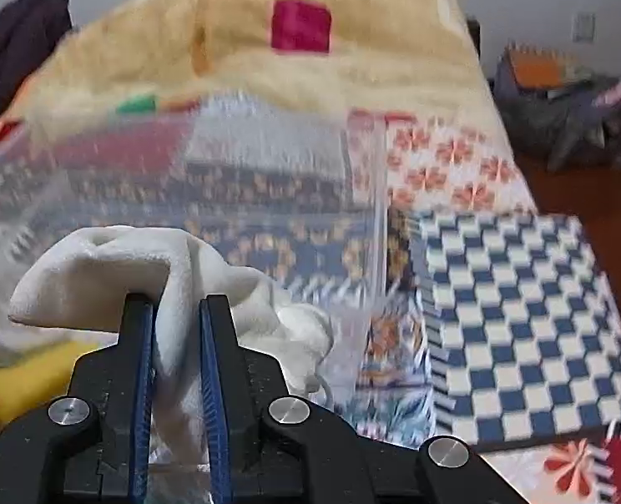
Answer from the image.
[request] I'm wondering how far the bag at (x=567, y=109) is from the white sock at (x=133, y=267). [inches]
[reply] Approximately 54.0 in.
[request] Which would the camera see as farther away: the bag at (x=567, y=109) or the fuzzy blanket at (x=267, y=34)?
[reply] It would be the bag.
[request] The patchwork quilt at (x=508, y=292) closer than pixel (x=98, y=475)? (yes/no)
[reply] no
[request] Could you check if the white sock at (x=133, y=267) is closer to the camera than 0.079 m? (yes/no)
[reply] no
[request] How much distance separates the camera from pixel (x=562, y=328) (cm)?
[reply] 28.2 cm or so.
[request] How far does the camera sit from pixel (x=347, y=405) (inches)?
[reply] That's 9.9 in.
